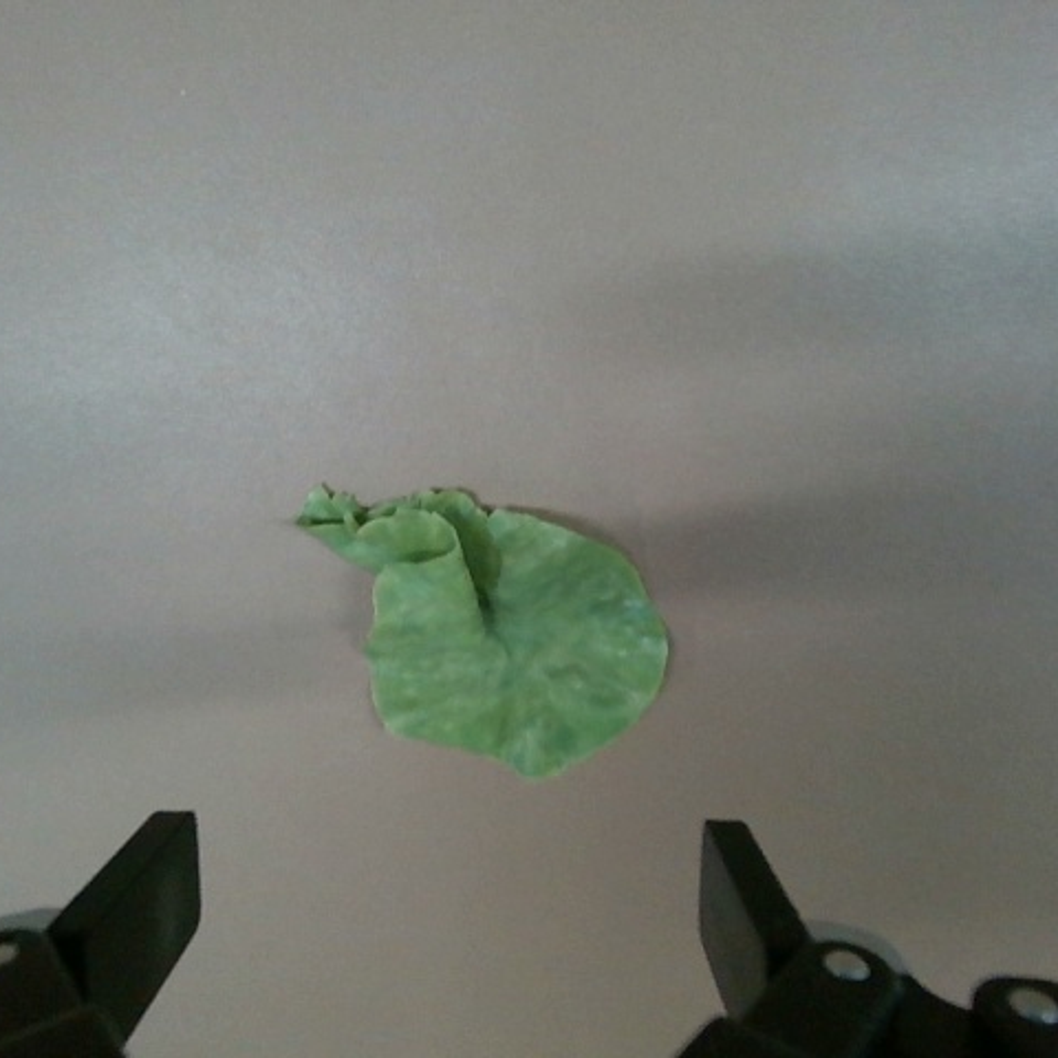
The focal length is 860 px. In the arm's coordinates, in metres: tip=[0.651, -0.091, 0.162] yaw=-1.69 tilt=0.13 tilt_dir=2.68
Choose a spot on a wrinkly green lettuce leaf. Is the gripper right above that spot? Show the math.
Wrinkly green lettuce leaf: at (514, 649)
Spot straight below the gripper: (496, 614)
Gap right in the picture ≈ 0.007 m
Gap up in the picture ≈ -0.015 m
Picture right, in the arm's axes = (cos(yaw), sin(yaw)) = (cos(-1.69), sin(-1.69)) = (-0.119, -0.993)
Picture up, in the arm's axes = (-sin(yaw), cos(yaw)) = (0.993, -0.119)
Move = gap right × picture right + gap up × picture up = 0.007 × (-0.119, -0.993) + (-0.015) × (0.993, -0.119) = (-0.016, -0.005) m
Goal = tip + move = (0.651, -0.091) + (-0.016, -0.005) = (0.635, -0.096) m
Length of the move = √((-0.016)² + (-0.005)²) = 0.017 m
Lined up (within 0.02 m)? 0.017 < 0.02, so yes
